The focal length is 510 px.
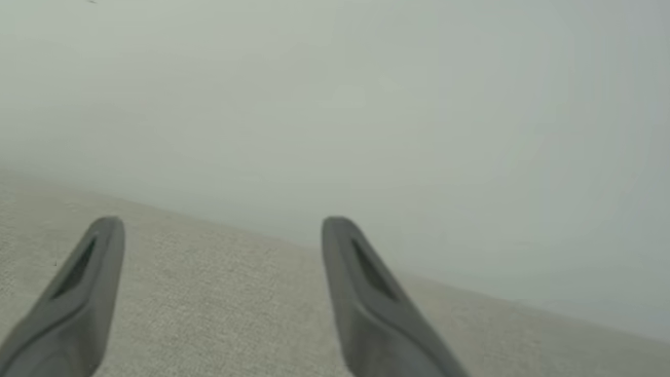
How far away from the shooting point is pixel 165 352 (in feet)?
0.828

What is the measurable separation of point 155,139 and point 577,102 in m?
0.428

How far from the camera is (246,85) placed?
21.08 inches

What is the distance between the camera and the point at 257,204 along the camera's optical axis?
58.0 cm

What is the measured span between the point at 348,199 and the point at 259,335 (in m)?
0.285

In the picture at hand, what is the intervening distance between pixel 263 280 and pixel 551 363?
0.578 feet

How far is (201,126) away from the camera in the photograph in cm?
56.3

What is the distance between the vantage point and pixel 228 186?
22.83 inches

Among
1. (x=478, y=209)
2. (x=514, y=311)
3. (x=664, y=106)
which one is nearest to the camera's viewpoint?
(x=514, y=311)

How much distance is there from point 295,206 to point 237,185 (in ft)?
0.237

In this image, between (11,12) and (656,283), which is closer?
(656,283)

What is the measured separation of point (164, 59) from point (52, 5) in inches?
6.62

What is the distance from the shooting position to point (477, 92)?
491mm

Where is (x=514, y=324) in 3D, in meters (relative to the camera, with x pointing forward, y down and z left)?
(0.352, 0.088, -0.113)

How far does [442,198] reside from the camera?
530 mm

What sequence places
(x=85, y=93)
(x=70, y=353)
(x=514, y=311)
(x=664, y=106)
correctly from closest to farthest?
(x=70, y=353) → (x=514, y=311) → (x=664, y=106) → (x=85, y=93)

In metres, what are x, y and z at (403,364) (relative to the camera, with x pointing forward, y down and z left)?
(0.077, 0.026, -0.010)

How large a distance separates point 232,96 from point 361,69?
0.459 ft

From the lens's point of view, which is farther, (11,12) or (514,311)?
(11,12)

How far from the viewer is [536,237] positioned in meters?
0.523

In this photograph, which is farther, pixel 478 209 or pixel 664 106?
pixel 478 209

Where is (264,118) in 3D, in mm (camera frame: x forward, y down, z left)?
(543, -76, 76)

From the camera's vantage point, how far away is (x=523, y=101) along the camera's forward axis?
1.593ft
